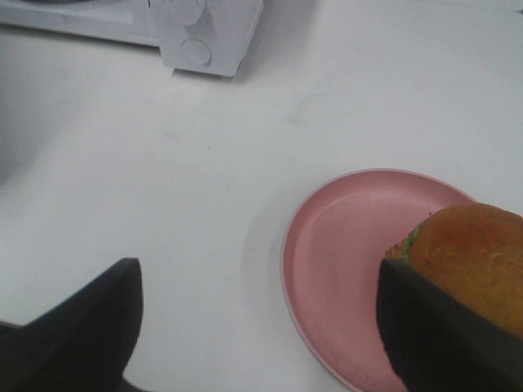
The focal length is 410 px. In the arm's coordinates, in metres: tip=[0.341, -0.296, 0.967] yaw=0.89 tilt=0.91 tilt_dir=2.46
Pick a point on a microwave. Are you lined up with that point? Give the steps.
Microwave: at (202, 36)
Where the gripper would land if lowered straight down: (254, 376)
Error right in the image ≈ -0.060 m
Error up in the image ≈ 0.345 m
Image right, in the arm's axes = (cos(yaw), sin(yaw)) = (cos(0.89), sin(0.89)) = (0.629, 0.777)
Image up, in the arm's axes = (-sin(yaw), cos(yaw)) = (-0.777, 0.629)
Move = error right × image right + error up × image up = -0.060 × (0.629, 0.777) + 0.345 × (-0.777, 0.629) = (-0.306, 0.170) m
Goal = tip + move = (0.341, -0.296) + (-0.306, 0.170) = (0.035, -0.126) m
Distance to move = √((-0.306)² + 0.170²) = 0.350 m
Lined up (within 0.02 m)? 0.350 ≥ 0.02, so no
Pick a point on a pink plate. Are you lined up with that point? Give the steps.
Pink plate: at (344, 228)
Where the gripper would land if lowered straight down: (254, 376)
Error right in the image ≈ 0.085 m
Error up in the image ≈ 0.127 m
Image right, in the arm's axes = (cos(yaw), sin(yaw)) = (cos(0.89), sin(0.89)) = (0.629, 0.777)
Image up, in the arm's axes = (-sin(yaw), cos(yaw)) = (-0.777, 0.629)
Move = error right × image right + error up × image up = 0.085 × (0.629, 0.777) + 0.127 × (-0.777, 0.629) = (-0.045, 0.146) m
Goal = tip + move = (0.341, -0.296) + (-0.045, 0.146) = (0.296, -0.150) m
Distance to move = √((-0.045)² + 0.146²) = 0.153 m
Lined up (within 0.02 m)? 0.153 ≥ 0.02, so no
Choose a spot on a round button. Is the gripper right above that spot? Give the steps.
Round button: at (197, 52)
Where the gripper would land if lowered straight down: (254, 376)
Error right in the image ≈ -0.068 m
Error up in the image ≈ 0.345 m
Image right, in the arm's axes = (cos(yaw), sin(yaw)) = (cos(0.89), sin(0.89)) = (0.629, 0.777)
Image up, in the arm's axes = (-sin(yaw), cos(yaw)) = (-0.777, 0.629)
Move = error right × image right + error up × image up = -0.068 × (0.629, 0.777) + 0.345 × (-0.777, 0.629) = (-0.311, 0.164) m
Goal = tip + move = (0.341, -0.296) + (-0.311, 0.164) = (0.030, -0.132) m
Distance to move = √((-0.311)² + 0.164²) = 0.352 m
Lined up (within 0.02 m)? 0.352 ≥ 0.02, so no
